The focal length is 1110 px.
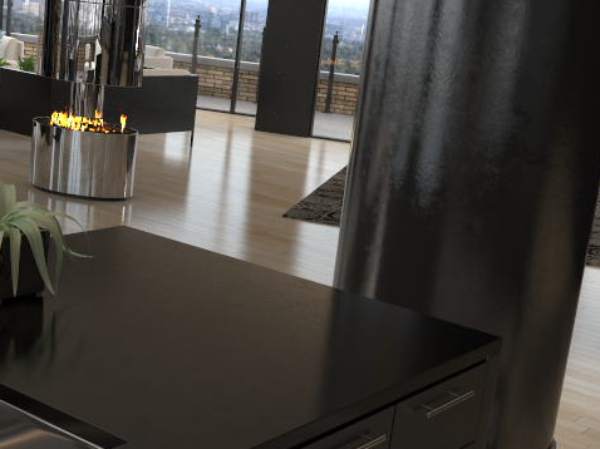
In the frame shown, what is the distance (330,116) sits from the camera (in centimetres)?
1316

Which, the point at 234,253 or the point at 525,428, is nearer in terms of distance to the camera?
the point at 525,428

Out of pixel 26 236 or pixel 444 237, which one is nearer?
pixel 26 236

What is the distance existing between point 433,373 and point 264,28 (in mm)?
12436

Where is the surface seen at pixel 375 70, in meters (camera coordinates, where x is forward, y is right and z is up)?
(3.73, 0.25, 0.51)

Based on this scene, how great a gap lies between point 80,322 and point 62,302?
138 mm

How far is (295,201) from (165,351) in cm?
718

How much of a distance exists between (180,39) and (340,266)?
11162 mm

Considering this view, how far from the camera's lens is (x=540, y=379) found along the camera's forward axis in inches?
155

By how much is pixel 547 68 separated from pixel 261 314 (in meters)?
1.60

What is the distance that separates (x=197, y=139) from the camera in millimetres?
12069

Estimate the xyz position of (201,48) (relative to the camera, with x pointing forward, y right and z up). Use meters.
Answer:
(14.59, -1.30, 2.32)

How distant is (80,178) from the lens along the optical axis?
838 cm

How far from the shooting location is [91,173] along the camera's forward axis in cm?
837

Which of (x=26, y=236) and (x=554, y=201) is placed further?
(x=554, y=201)

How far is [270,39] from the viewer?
42.8 ft

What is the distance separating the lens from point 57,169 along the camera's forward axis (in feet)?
27.6

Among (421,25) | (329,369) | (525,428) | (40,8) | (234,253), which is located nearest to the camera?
(329,369)

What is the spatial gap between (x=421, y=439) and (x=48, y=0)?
670 cm

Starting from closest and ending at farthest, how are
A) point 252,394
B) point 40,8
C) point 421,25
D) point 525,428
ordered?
point 252,394
point 421,25
point 525,428
point 40,8

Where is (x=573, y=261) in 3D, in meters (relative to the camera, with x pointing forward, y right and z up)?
(3.89, 0.93, -0.13)

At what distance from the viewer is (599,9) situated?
3649 mm

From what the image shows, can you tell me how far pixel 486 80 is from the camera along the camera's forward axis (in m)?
3.60
